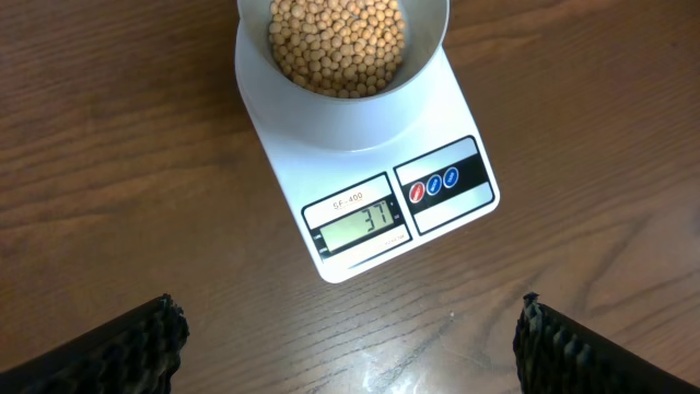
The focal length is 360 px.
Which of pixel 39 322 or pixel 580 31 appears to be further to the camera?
pixel 580 31

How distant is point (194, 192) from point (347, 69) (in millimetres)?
142

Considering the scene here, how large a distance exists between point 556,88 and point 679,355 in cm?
25.5

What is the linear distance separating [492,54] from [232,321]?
0.977 feet

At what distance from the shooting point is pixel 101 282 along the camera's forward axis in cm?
25.2

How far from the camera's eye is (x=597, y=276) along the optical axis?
11.78 inches

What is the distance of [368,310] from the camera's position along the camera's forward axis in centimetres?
27.4

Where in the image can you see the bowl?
[341, 104]

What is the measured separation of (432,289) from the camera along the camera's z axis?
11.07 inches

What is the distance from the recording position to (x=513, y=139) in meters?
0.29

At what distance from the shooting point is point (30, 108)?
25.1 centimetres

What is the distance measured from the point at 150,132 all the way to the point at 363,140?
6.22 inches

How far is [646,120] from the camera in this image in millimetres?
312

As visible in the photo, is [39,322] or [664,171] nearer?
[39,322]

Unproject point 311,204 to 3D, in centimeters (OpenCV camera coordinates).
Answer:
(-2.9, 0.5, 25.1)

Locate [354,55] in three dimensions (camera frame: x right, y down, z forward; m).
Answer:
(0.001, -0.092, 0.231)

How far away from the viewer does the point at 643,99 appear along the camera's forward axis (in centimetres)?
31.3

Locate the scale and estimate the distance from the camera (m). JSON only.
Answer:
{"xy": [439, 153], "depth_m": 0.265}
